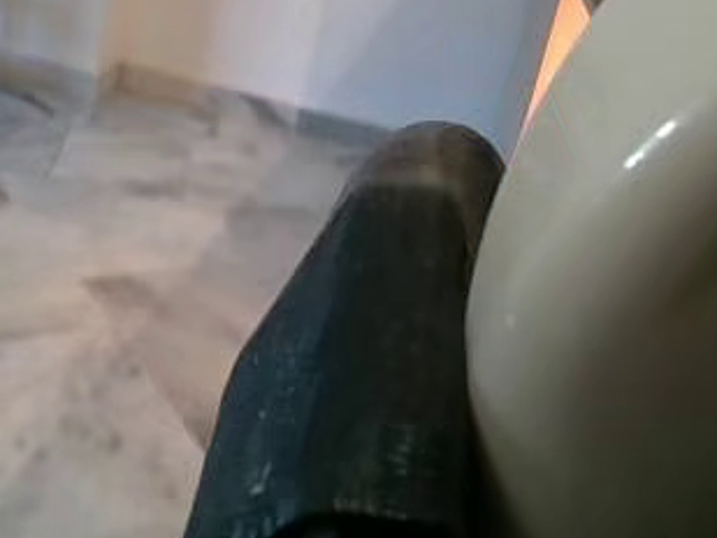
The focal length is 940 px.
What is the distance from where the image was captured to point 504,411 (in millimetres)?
59

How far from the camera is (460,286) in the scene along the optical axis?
0.217 feet

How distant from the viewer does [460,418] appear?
0.196ft

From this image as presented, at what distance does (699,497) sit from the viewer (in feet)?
0.195

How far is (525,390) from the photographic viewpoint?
0.058 metres

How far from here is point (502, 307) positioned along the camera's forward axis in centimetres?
5.9
